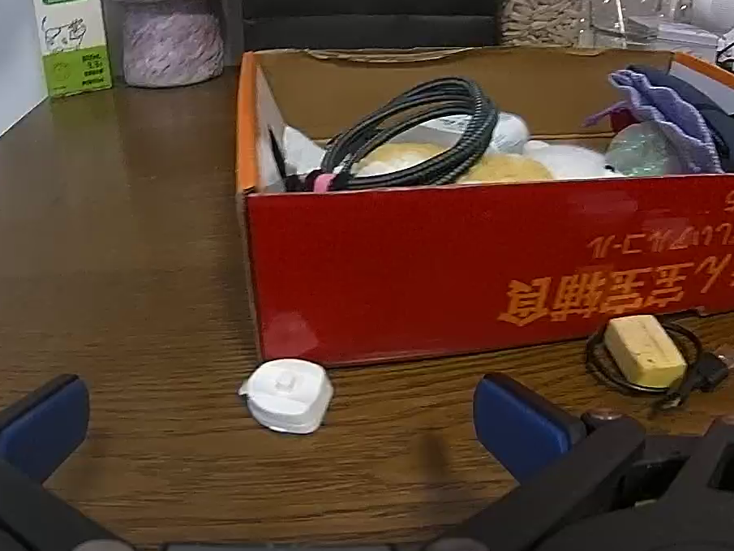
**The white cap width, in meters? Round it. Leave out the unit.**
0.03

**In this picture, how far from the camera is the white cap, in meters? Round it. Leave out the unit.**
0.19

